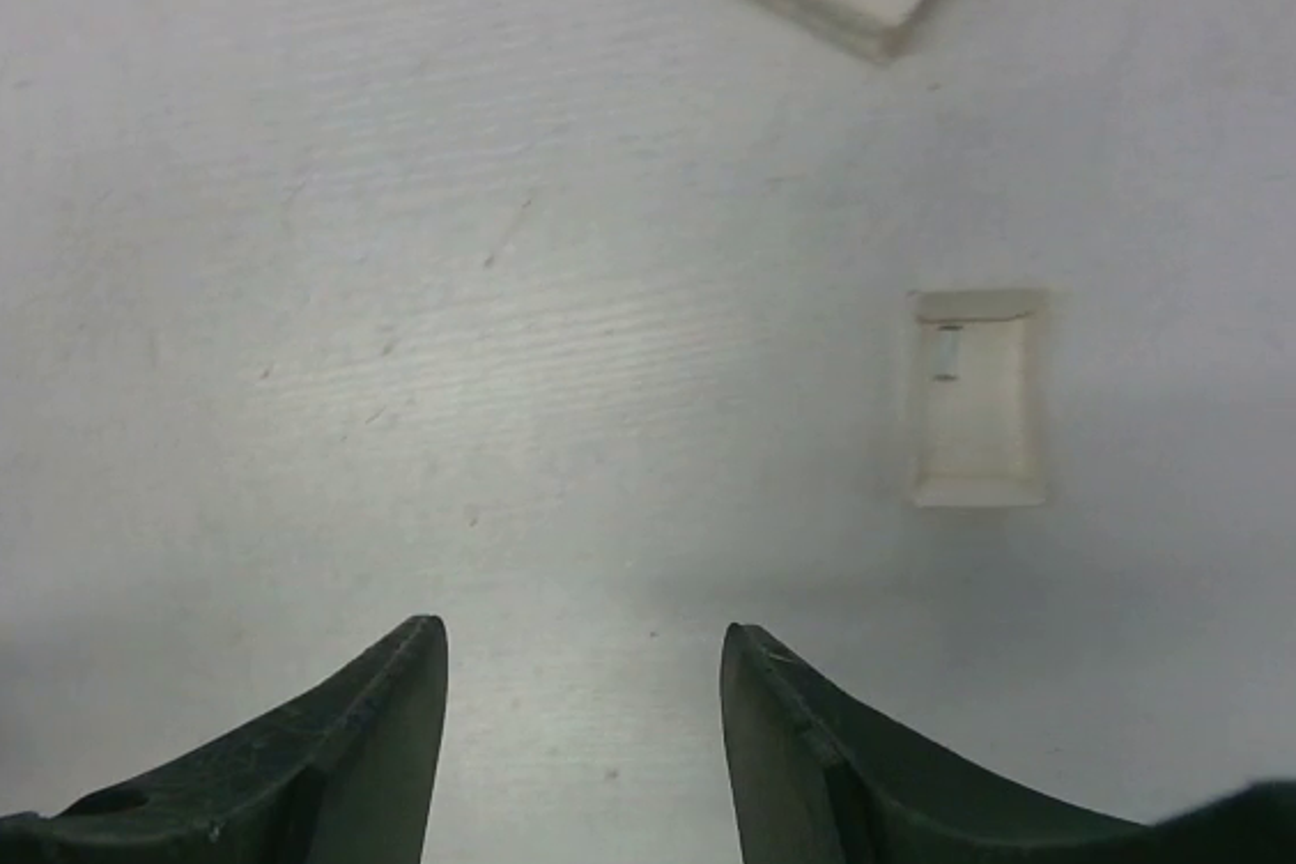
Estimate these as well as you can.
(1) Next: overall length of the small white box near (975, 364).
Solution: approximately 0.053 metres
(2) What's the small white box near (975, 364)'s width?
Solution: approximately 0.031 metres
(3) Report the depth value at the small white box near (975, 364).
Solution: approximately 0.223 metres
